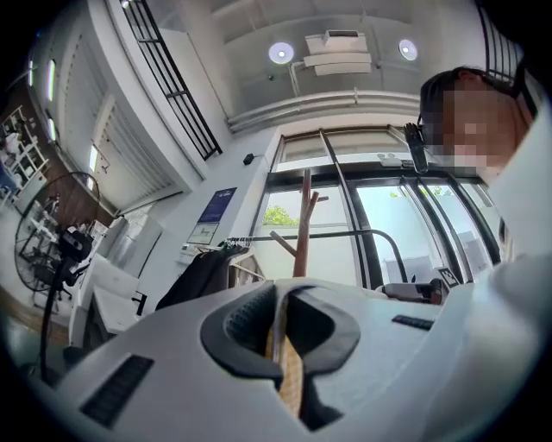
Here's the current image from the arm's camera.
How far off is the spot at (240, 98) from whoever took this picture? 114.7 in
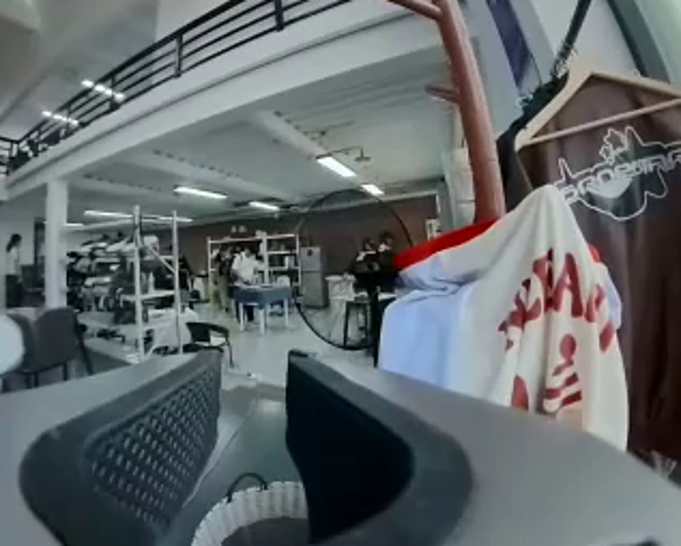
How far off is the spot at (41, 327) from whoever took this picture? 58.9 in
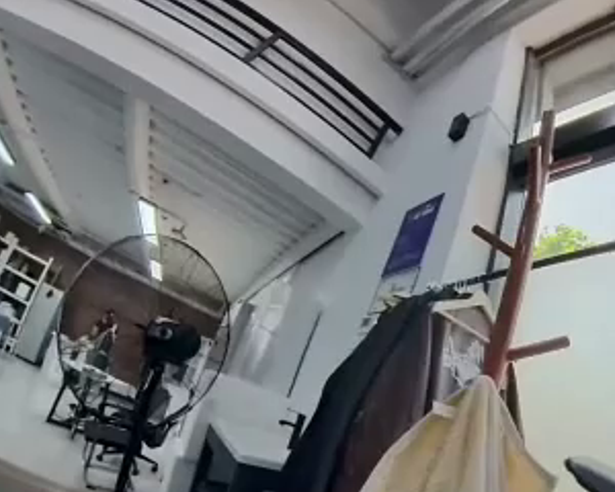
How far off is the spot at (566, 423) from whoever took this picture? 24.9 in
